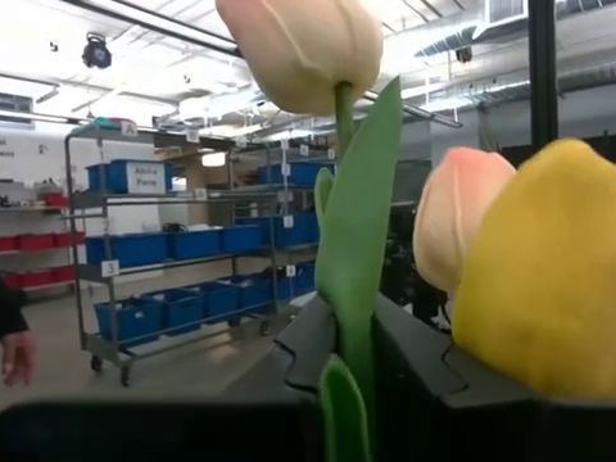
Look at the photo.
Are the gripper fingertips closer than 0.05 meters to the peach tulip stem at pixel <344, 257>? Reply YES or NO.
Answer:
YES
